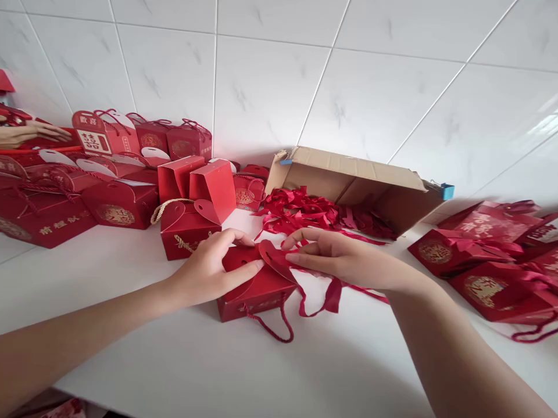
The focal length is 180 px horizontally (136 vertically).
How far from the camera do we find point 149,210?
0.331m

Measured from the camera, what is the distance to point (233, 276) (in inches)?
7.29

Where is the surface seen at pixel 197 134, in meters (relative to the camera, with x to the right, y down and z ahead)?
(-0.212, -0.256, 0.456)

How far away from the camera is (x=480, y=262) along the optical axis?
37.6cm

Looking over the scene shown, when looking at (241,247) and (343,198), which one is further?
(343,198)

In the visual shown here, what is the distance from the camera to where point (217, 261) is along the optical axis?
192 millimetres

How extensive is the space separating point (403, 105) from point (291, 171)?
1.010 feet

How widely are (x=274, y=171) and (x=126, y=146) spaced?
0.410m

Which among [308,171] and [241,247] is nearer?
[241,247]

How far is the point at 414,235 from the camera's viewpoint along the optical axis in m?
0.566

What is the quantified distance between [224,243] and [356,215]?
443 millimetres

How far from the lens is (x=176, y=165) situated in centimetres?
32.2

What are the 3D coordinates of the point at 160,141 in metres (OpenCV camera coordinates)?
(-0.330, -0.249, 0.474)

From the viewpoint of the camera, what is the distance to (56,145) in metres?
0.540

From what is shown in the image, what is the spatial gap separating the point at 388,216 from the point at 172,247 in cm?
53.9

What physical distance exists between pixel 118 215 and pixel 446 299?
470 millimetres

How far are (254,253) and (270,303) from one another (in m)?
0.082

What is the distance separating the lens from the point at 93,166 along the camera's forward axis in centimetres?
34.0

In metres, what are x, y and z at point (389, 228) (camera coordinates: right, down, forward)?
(0.272, 0.066, 0.498)

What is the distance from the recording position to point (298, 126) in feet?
1.626
